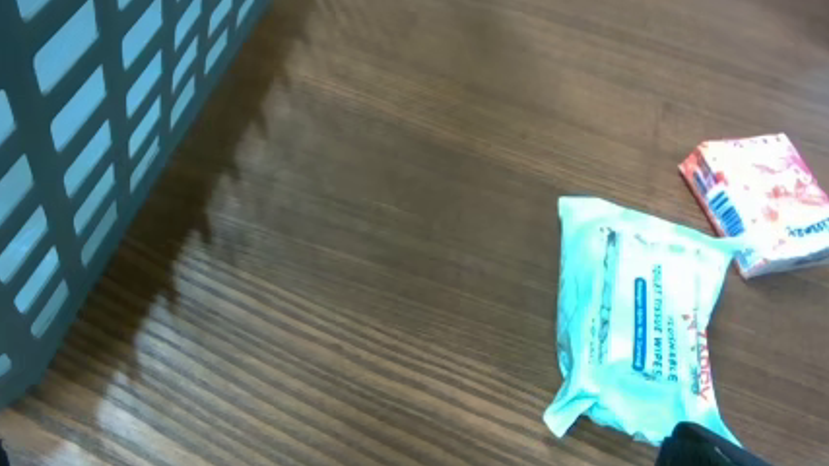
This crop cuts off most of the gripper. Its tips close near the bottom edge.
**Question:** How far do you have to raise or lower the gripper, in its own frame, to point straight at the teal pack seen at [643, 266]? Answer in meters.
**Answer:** 0.062 meters down

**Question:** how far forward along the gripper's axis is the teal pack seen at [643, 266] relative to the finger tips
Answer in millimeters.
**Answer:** approximately 174 millimeters

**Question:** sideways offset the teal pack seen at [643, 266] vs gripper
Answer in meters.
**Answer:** 0.136 meters to the right

